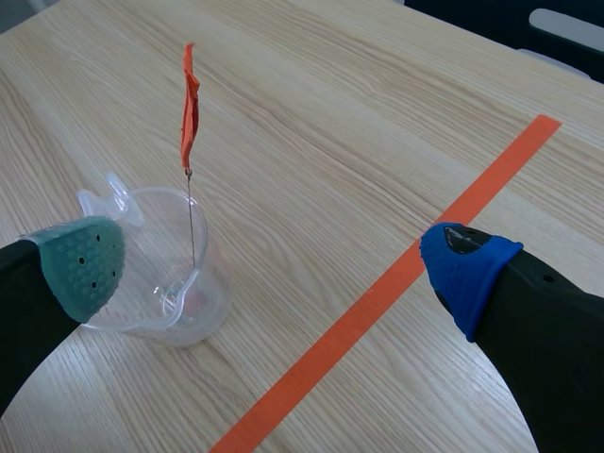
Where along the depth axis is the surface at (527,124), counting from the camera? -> About 0.327 m
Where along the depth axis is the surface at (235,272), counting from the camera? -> About 0.301 m
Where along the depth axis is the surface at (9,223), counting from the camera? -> About 0.363 m
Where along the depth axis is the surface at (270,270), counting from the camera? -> About 0.297 m
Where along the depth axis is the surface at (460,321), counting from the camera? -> About 0.098 m
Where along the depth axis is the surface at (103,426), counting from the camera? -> About 0.258 m
